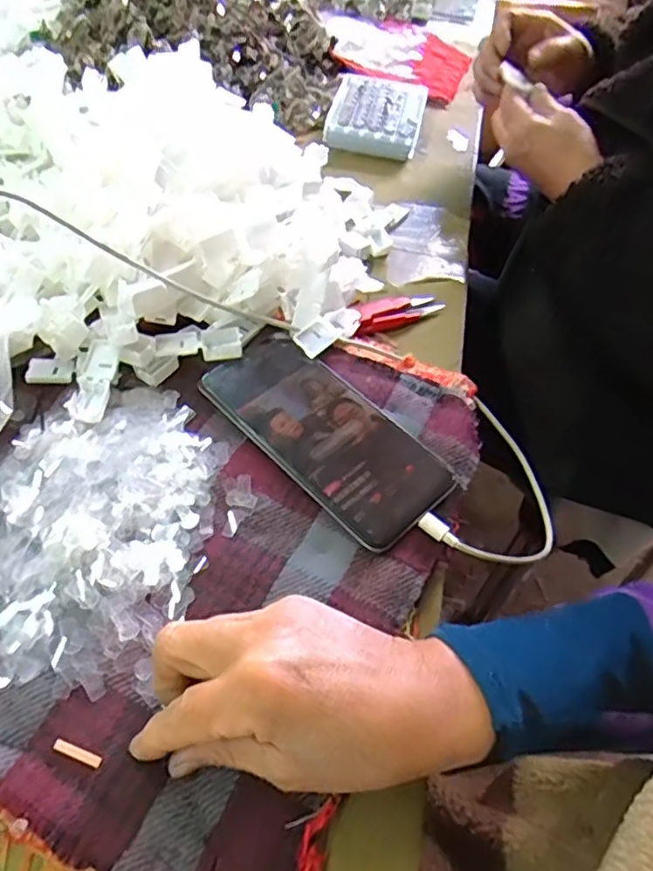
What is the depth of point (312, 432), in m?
0.382
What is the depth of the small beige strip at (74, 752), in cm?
27.2
